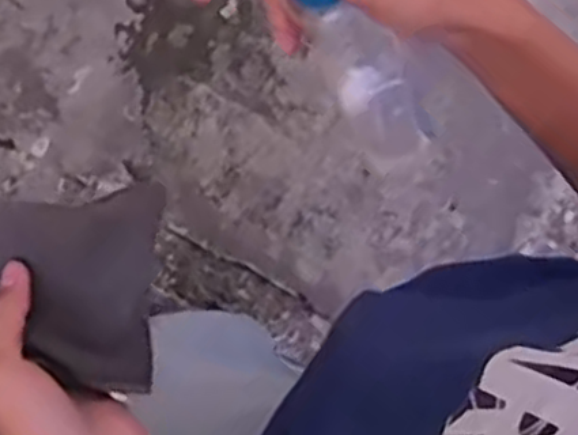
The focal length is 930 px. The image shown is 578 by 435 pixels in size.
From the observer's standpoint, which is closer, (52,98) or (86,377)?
(86,377)

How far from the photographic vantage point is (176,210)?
1.50m

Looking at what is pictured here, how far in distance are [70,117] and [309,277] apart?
47.5 centimetres

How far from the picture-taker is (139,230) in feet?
1.58

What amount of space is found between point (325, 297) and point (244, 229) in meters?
0.17

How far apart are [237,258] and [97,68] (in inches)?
15.86

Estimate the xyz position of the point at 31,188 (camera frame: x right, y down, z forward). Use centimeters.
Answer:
(-41.7, -4.7, 151.3)

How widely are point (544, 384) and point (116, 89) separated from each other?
133.0cm

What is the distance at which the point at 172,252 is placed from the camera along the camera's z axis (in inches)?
58.69

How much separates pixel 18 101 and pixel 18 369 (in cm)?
119.9

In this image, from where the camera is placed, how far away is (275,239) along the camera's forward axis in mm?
1502

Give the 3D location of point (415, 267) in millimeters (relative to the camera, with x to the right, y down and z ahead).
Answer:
(202, 79, 1497)

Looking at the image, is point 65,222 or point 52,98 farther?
point 52,98

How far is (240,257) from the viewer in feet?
4.90

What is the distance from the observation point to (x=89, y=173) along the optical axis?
4.994 ft

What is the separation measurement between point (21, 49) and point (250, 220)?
0.49 m

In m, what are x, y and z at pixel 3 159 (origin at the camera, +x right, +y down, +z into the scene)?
(-0.466, -0.094, 1.520)

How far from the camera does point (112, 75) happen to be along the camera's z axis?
5.116 feet

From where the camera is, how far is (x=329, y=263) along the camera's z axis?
149.8 centimetres

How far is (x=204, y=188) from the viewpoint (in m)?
1.51
